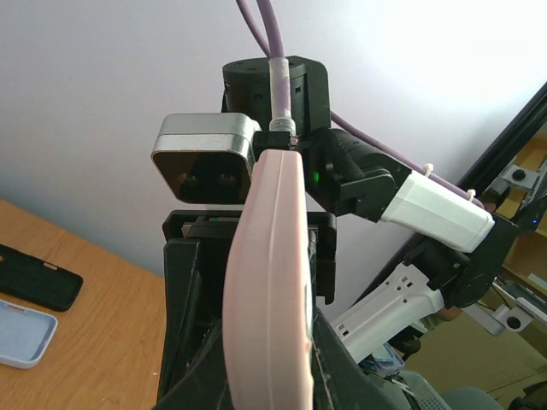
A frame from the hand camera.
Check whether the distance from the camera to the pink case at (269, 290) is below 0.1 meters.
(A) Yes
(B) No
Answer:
A
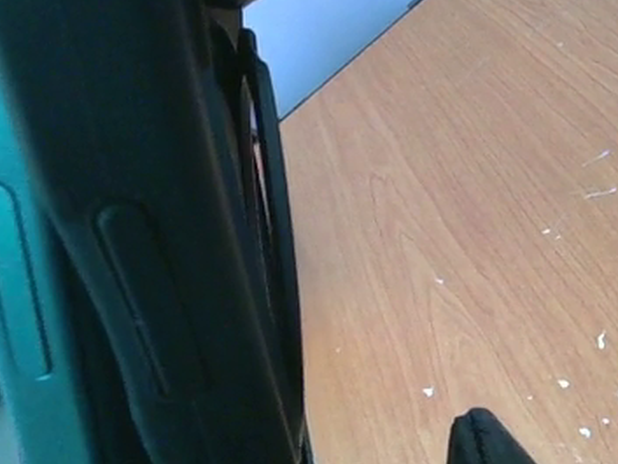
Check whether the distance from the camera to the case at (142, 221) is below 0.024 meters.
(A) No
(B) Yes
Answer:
A
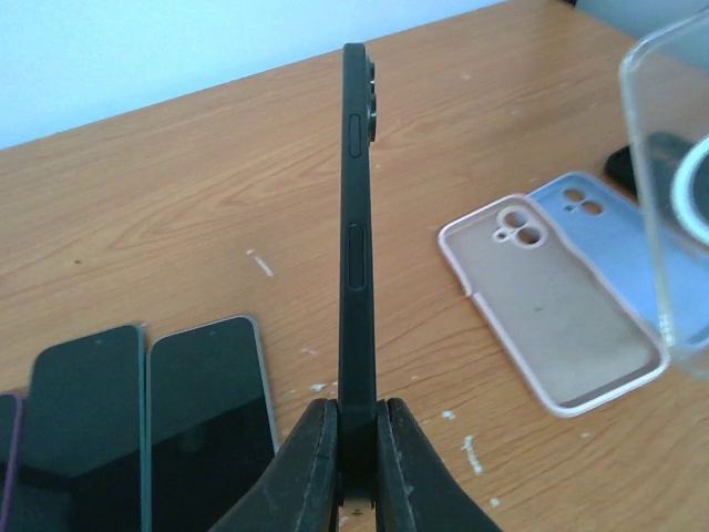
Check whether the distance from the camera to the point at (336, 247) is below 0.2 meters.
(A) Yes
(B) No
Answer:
B
